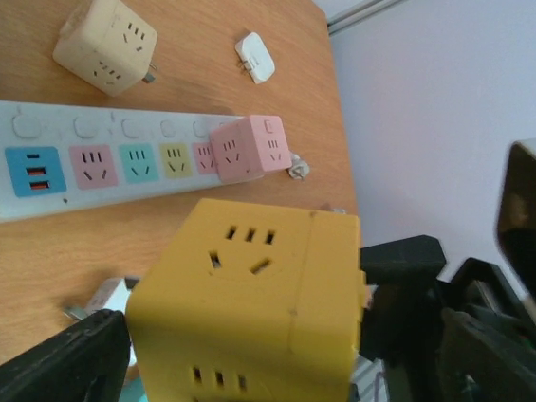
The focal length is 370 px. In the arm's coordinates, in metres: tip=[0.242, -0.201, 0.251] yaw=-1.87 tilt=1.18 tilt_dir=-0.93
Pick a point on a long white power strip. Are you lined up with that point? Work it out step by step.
Long white power strip: pixel (50, 159)
Going straight down, the gripper lands at: (281, 331)
Offset right in the image ~ 0.010 m, after correcting for the viewing angle (in raw pixels, the point is left of the landing spot)
Offset up in the image ~ 0.119 m
Image right, in the arm's axes = (cos(yaw), sin(yaw)) = (cos(-1.87), sin(-1.87)) = (-0.295, -0.956)
Image up, in the arm's axes = (-sin(yaw), cos(yaw)) = (0.956, -0.295)
Move = offset right * image right + offset up * image up = 0.010 * (-0.295, -0.956) + 0.119 * (0.956, -0.295) = (0.111, -0.045) m
Target = tip + move = (0.242, -0.201) + (0.111, -0.045) = (0.353, -0.246) m
Length of the move = sqrt(0.111**2 + (-0.045)**2) = 0.120 m
Lined up (within 0.02 m)? 0.120 >= 0.02, so no
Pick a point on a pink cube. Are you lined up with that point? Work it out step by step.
Pink cube: pixel (249, 145)
Going straight down, the gripper lands at: (281, 331)
Offset right in the image ~ 0.162 m, after correcting for the viewing angle (in raw pixels, the point is left of the landing spot)
Offset up in the image ~ 0.189 m
Image right, in the arm's axes = (cos(yaw), sin(yaw)) = (cos(-1.87), sin(-1.87)) = (-0.295, -0.956)
Image up, in the arm's axes = (-sin(yaw), cos(yaw)) = (0.956, -0.295)
Move = offset right * image right + offset up * image up = 0.162 * (-0.295, -0.956) + 0.189 * (0.956, -0.295) = (0.133, -0.211) m
Target = tip + move = (0.242, -0.201) + (0.133, -0.211) = (0.375, -0.412) m
Length of the move = sqrt(0.133**2 + (-0.211)**2) = 0.249 m
Lined up (within 0.02 m)? 0.249 >= 0.02, so no
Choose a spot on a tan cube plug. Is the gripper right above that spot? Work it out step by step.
Tan cube plug: pixel (105, 45)
Going straight down, the gripper lands at: (281, 331)
Offset right in the image ~ 0.016 m, after correcting for the viewing angle (in raw pixels, the point is left of the landing spot)
Offset up in the image ~ 0.214 m
Image right, in the arm's axes = (cos(yaw), sin(yaw)) = (cos(-1.87), sin(-1.87)) = (-0.295, -0.956)
Image up, in the arm's axes = (-sin(yaw), cos(yaw)) = (0.956, -0.295)
Move = offset right * image right + offset up * image up = 0.016 * (-0.295, -0.956) + 0.214 * (0.956, -0.295) = (0.200, -0.078) m
Target = tip + move = (0.242, -0.201) + (0.200, -0.078) = (0.442, -0.279) m
Length of the move = sqrt(0.200**2 + (-0.078)**2) = 0.215 m
Lined up (within 0.02 m)? 0.215 >= 0.02, so no
